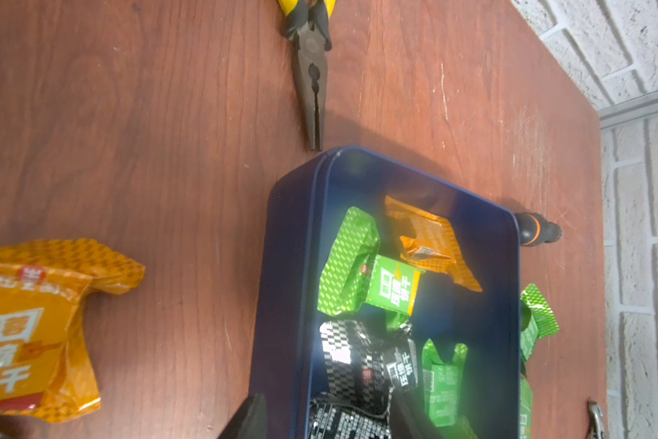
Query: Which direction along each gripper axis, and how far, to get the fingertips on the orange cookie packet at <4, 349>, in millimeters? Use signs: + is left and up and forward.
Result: [+105, +16, +5]
